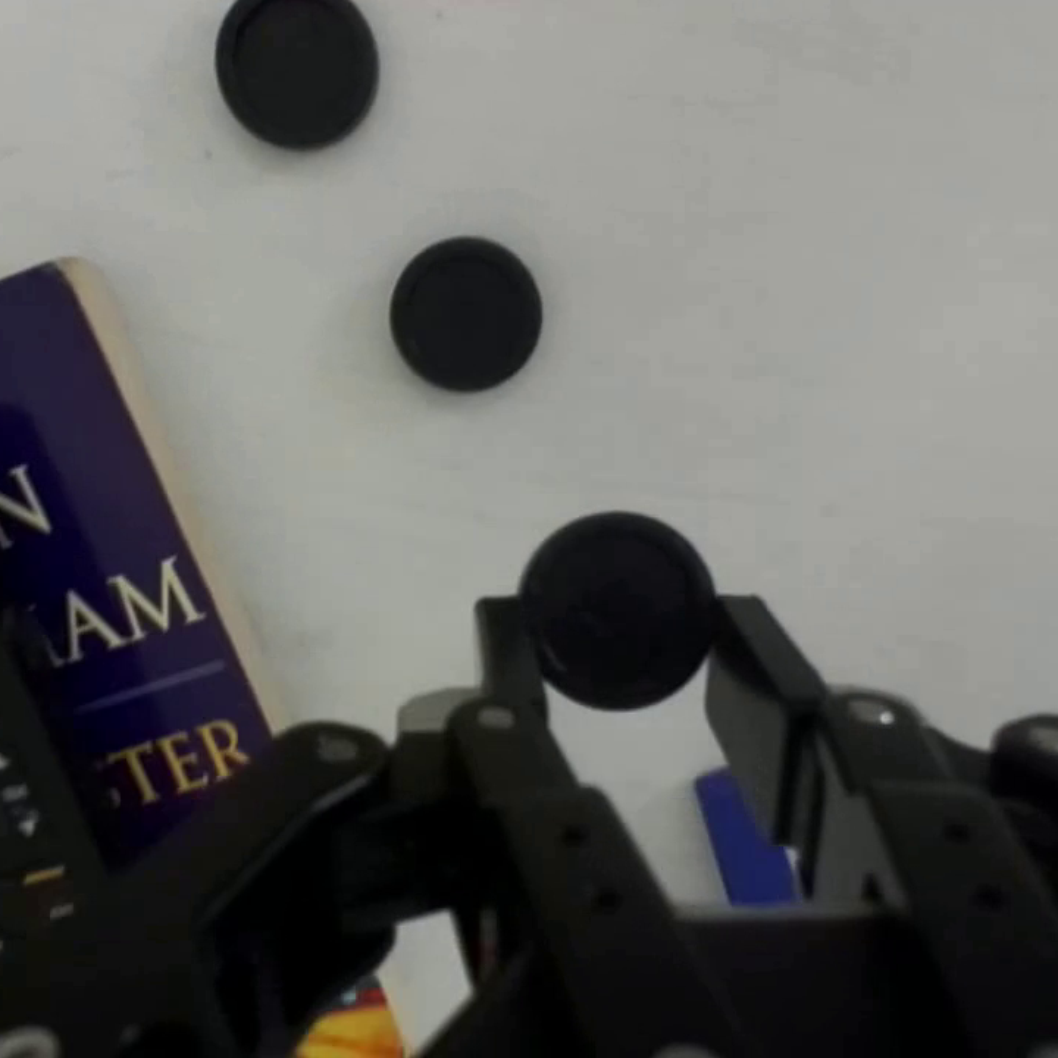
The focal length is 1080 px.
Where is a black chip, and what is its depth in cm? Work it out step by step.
Location: (299, 60)
Endpoints: (218, 74), (376, 74)
Apparent size = 376 - 218 = 158 px
Real size ≈ 3.1 cm
Distance from the camera = focal length × real size / apparent size = 1080 × 3.1 / 158 = 21.2 cm
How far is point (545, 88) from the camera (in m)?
0.22
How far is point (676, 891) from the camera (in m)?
0.26
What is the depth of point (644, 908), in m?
0.09
